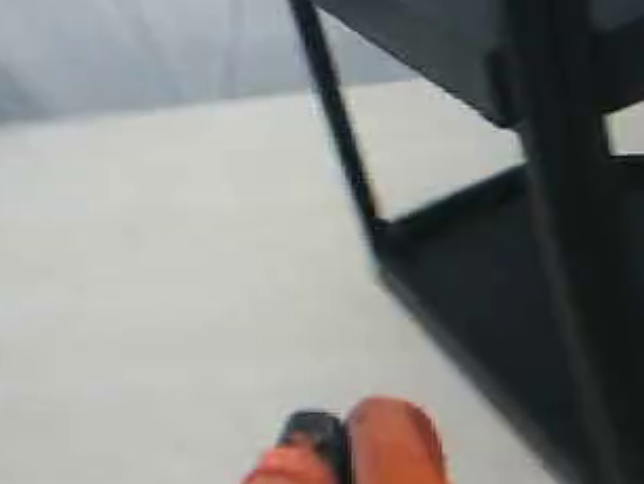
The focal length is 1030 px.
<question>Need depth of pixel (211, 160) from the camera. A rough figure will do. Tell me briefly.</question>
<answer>The estimated depth of pixel (211, 160) from the camera is 69 cm.</answer>
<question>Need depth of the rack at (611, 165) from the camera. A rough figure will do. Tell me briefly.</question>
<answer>The estimated depth of the rack at (611, 165) from the camera is 26 cm.</answer>
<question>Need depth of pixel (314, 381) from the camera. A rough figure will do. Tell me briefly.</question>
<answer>The estimated depth of pixel (314, 381) from the camera is 47 cm.</answer>
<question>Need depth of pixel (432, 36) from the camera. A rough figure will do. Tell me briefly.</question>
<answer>The estimated depth of pixel (432, 36) from the camera is 29 cm.</answer>
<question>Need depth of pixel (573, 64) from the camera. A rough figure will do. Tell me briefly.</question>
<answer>The estimated depth of pixel (573, 64) from the camera is 25 cm.</answer>
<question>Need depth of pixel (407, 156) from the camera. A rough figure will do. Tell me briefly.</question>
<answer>The estimated depth of pixel (407, 156) from the camera is 62 cm.</answer>
